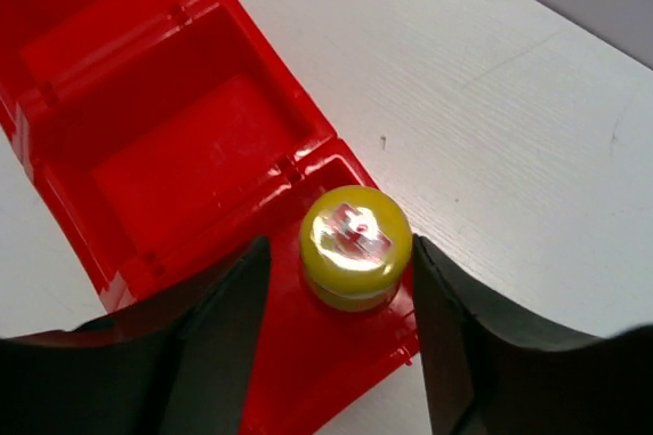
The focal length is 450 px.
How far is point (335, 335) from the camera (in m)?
0.304
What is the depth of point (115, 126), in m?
0.304
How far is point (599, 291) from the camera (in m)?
0.314
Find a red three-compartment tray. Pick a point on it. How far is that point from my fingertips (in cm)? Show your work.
Where the fingertips would meet: pixel (339, 246), depth ≈ 14.9 cm
Red three-compartment tray: pixel (167, 137), depth ≈ 33.3 cm
Ahead = object depth - fingertip depth = 33.3 - 14.9 = 18.4 cm
Right of the fingertips ≈ -13.7 cm
Down from the fingertips ≈ -6.0 cm
Total distance = √(ahead² + right² + down²) = √(18.4² + (-13.7)² + (-6.0)²) = 23.7 cm
